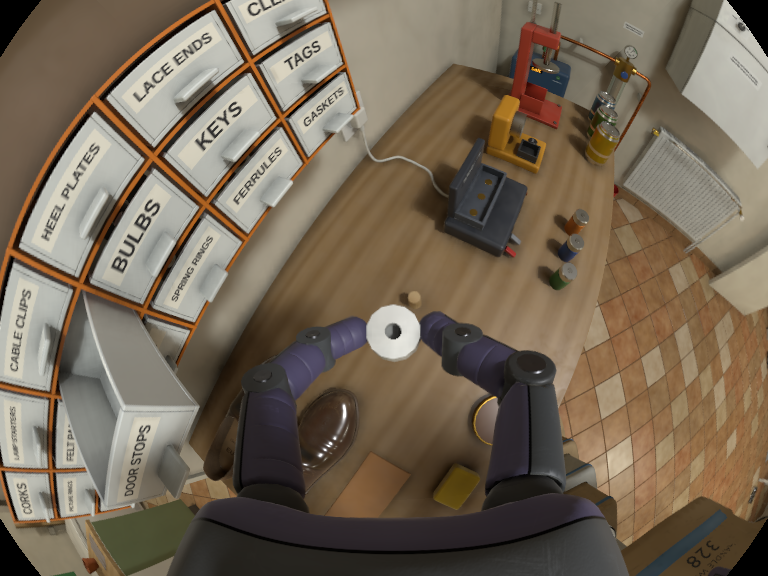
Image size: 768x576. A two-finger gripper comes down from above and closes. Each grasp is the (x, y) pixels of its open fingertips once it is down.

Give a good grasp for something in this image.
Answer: [[431, 479], [475, 492]]

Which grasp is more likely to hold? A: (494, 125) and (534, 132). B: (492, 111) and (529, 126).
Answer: B

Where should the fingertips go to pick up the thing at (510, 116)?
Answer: [[489, 118], [528, 123]]

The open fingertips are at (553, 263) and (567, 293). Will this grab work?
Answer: Yes

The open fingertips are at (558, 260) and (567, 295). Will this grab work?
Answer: Yes

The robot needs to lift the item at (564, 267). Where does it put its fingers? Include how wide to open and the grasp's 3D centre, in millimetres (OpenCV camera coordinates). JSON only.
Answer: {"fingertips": [[553, 265], [570, 289]], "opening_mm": 53, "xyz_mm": [315, -19, 405]}

